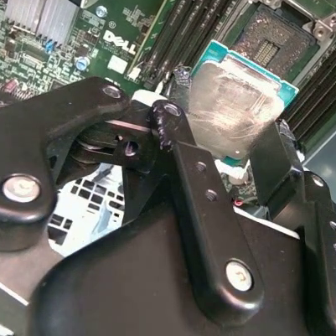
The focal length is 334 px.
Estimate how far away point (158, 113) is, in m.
0.108
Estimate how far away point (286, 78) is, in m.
0.267
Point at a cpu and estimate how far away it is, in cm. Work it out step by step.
Location: (233, 106)
Opposite edges: (189, 80), (265, 127)
Apparent size = √((265 − 189)² + (127 − 80)²) = 89 px
True size ≈ 4.0 cm
Distance = focal length × true size / apparent size = 334 × 4.0 / 89 = 15.0 cm
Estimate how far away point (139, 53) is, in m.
0.225
